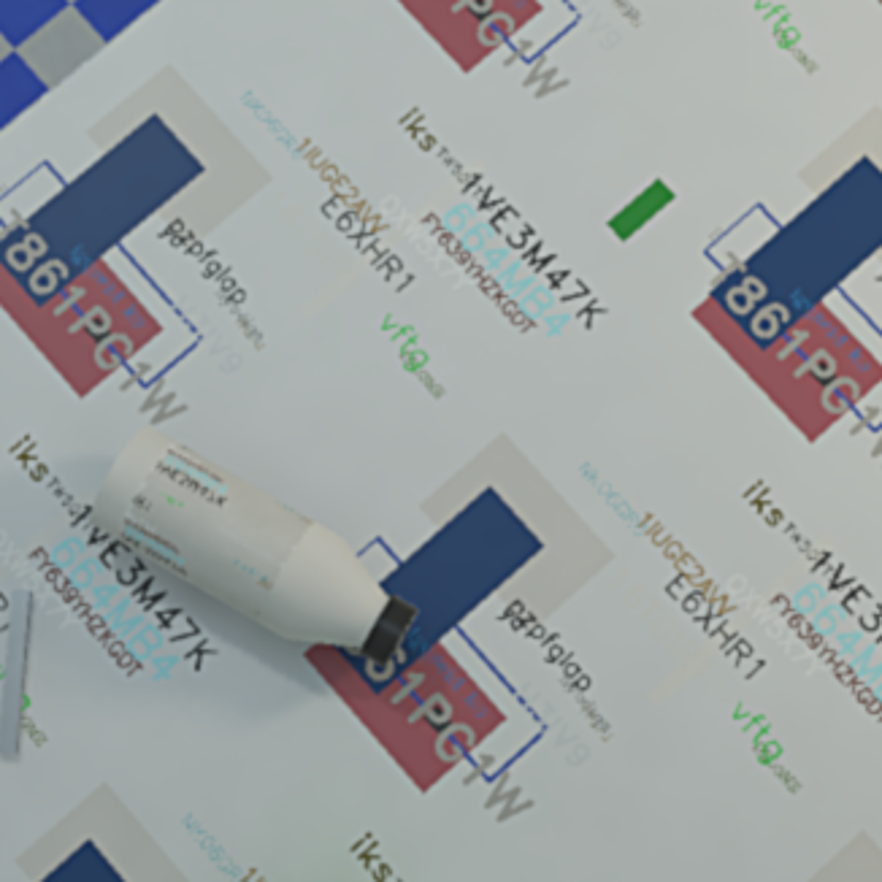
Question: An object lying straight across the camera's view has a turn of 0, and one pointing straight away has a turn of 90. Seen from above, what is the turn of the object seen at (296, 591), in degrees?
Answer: approximately 30 deg

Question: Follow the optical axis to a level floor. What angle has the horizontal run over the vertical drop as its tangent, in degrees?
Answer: approximately 10 deg

